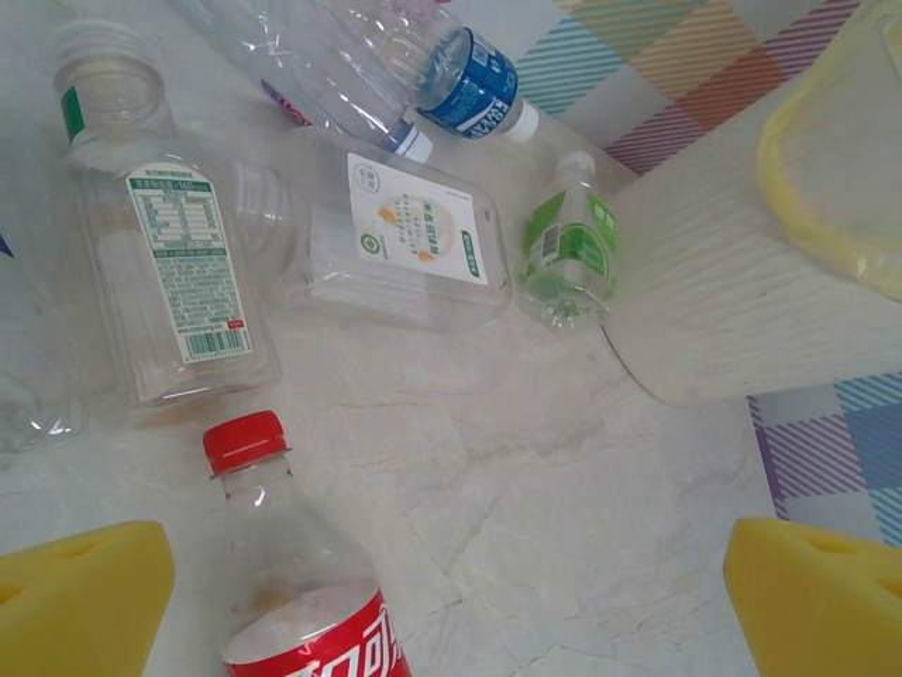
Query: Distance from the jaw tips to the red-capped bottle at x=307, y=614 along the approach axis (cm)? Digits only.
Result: 6.3
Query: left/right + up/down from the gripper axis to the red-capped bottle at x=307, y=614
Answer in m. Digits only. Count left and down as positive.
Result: (+0.048, +0.098)
